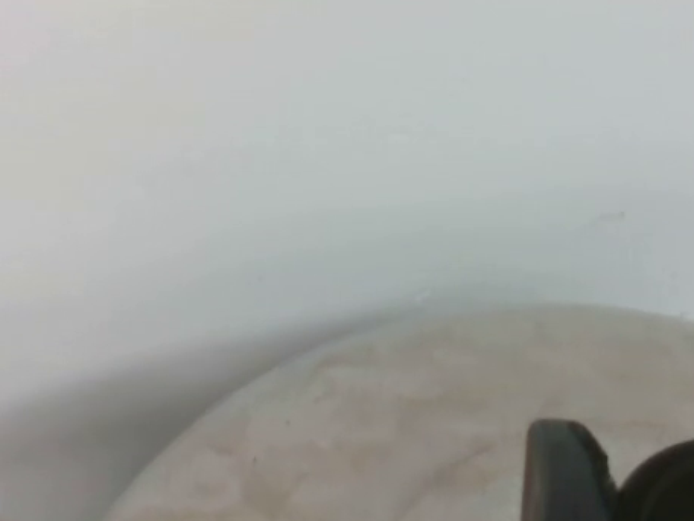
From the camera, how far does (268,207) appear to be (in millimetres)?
237

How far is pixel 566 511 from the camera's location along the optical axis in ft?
0.29

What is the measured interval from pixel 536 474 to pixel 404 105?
0.477 feet

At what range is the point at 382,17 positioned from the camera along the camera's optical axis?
21.6 cm

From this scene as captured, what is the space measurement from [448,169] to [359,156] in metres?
0.03

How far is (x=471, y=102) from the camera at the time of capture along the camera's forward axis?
0.23 meters

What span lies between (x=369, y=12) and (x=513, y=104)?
0.05 m

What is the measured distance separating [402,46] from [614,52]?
0.06m

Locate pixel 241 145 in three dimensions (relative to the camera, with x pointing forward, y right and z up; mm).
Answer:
(226, -26, 28)

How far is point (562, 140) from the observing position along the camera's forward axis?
9.55 inches

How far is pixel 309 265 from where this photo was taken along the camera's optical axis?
24.9cm

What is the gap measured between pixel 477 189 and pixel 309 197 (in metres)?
0.05

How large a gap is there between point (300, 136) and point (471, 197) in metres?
0.05

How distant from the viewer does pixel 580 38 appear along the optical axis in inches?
9.02

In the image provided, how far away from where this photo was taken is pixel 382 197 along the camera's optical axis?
24.2 cm

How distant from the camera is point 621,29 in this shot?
23.0 cm

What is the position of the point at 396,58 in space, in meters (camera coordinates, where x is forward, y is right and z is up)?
(0.222, 0.012, 0.049)

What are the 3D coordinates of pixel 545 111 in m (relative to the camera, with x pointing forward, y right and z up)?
(0.237, 0.052, 0.039)
